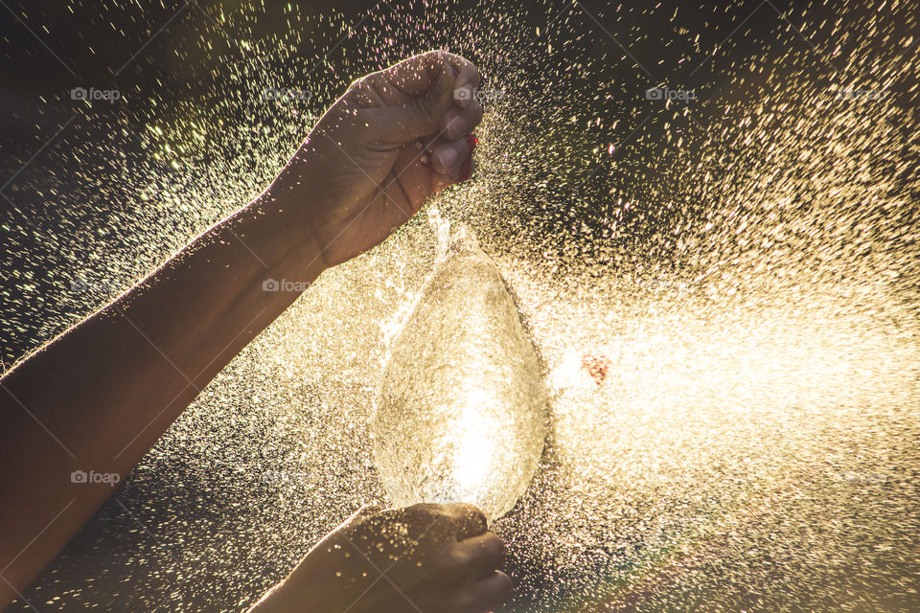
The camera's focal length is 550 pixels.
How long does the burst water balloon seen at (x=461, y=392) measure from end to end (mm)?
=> 165
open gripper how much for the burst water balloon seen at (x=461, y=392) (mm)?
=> 101
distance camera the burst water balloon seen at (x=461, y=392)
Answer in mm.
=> 336
